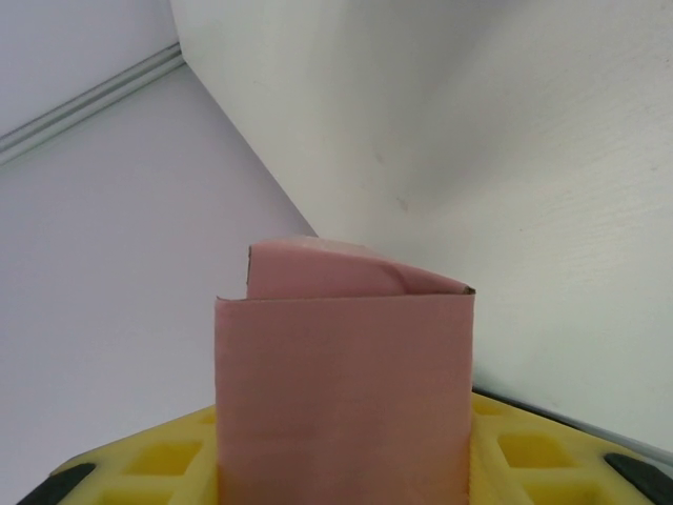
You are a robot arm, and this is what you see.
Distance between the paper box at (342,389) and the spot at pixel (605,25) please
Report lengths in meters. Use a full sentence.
As the crow flies, the paper box at (342,389) to the spot at pixel (605,25) is 0.179 m.
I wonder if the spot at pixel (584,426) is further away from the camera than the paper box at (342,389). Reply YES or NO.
YES
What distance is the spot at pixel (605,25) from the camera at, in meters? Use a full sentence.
Along the camera's viewing axis, the spot at pixel (605,25) is 0.161 m out.
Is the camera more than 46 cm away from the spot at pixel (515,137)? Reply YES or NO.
NO
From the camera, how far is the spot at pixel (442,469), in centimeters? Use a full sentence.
Seen from the camera, the spot at pixel (442,469) lies at a depth of 6.9 cm.
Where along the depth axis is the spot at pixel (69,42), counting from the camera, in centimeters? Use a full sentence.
Looking through the camera, the spot at pixel (69,42) is about 56.3 cm away.
